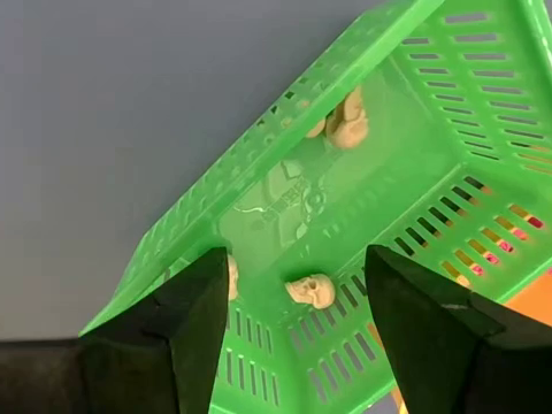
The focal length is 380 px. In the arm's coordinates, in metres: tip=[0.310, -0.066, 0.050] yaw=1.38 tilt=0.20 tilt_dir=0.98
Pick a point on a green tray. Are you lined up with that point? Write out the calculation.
Green tray: at (470, 185)
Going straight down, the gripper lands at: (261, 196)
Offset right in the picture: about 0.093 m
Offset up in the picture: about 0.002 m
Picture right, in the arm's axes = (cos(yaw), sin(yaw)) = (cos(1.38), sin(1.38)) = (0.190, 0.982)
Picture up, in the arm's axes = (-sin(yaw), cos(yaw)) = (-0.982, 0.190)
Move = offset right * picture right + offset up * picture up = 0.093 * (0.190, 0.982) + 0.002 * (-0.982, 0.190) = (0.016, 0.092) m
Target = tip + move = (0.310, -0.066) + (0.016, 0.092) = (0.326, 0.026) m
Length of the move = sqrt(0.016^2 + 0.092^2) = 0.093 m
Lined up (within 0.02 m)? 0.093 >= 0.02, so no
